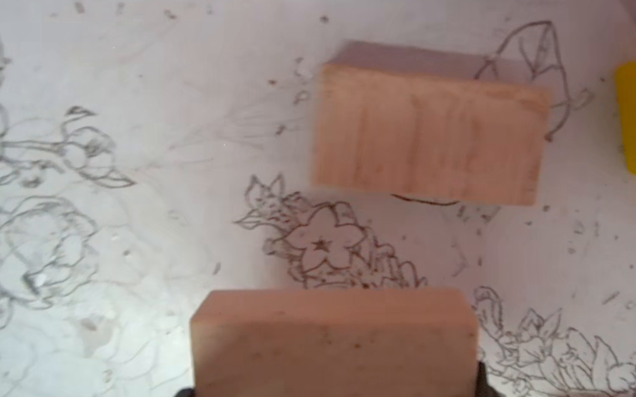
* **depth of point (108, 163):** 12.3 cm
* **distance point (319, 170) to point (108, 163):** 6.2 cm
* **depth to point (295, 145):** 12.1 cm
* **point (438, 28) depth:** 11.5 cm
